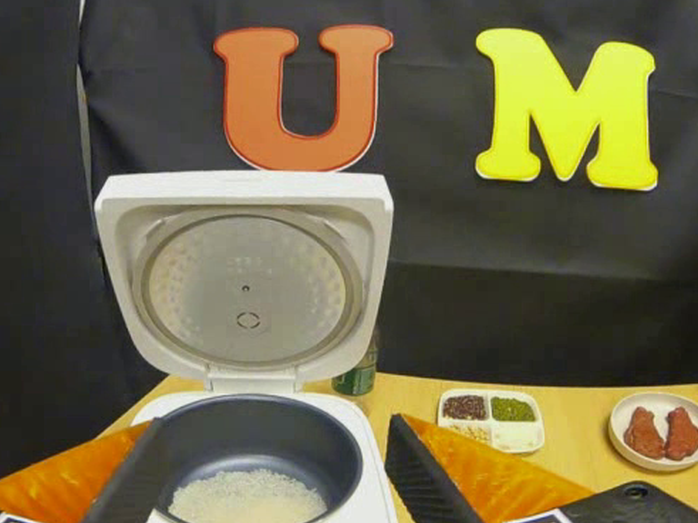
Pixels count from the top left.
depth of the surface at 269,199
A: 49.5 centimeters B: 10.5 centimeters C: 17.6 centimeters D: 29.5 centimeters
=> D
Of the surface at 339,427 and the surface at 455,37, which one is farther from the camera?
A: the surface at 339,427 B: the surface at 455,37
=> B
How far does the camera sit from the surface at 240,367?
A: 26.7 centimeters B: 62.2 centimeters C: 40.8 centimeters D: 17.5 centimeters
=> C
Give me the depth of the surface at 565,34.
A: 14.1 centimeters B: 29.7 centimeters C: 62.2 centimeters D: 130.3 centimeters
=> C
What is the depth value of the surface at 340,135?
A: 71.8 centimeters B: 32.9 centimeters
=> A
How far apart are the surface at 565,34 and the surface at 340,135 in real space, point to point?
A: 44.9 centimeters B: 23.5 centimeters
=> A
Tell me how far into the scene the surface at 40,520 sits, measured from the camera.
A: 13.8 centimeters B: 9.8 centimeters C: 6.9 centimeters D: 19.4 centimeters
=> C
